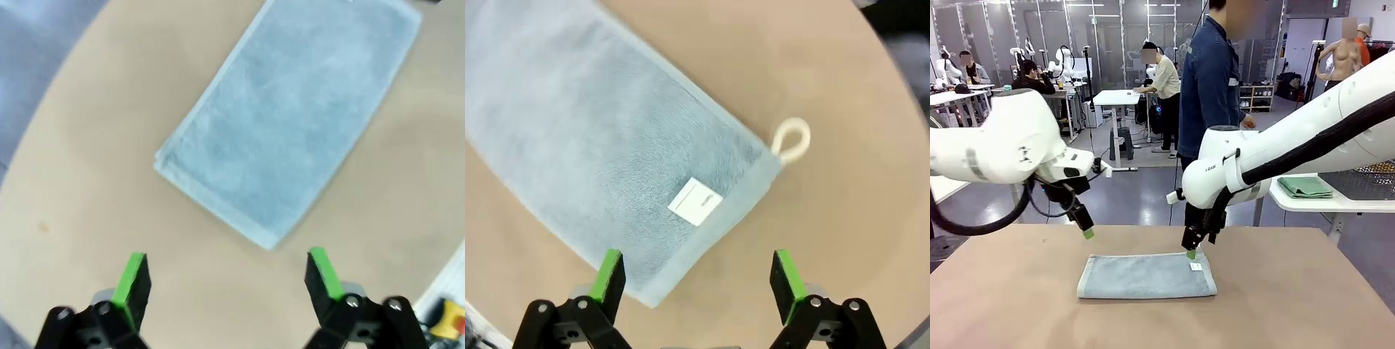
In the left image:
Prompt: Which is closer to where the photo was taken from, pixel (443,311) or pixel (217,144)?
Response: pixel (217,144)

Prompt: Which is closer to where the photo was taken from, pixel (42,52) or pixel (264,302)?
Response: pixel (264,302)

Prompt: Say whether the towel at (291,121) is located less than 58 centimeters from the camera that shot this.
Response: yep

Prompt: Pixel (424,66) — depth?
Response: 28.8 centimeters

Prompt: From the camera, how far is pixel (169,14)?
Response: 29.2 centimeters

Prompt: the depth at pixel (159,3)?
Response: 29.1 centimeters

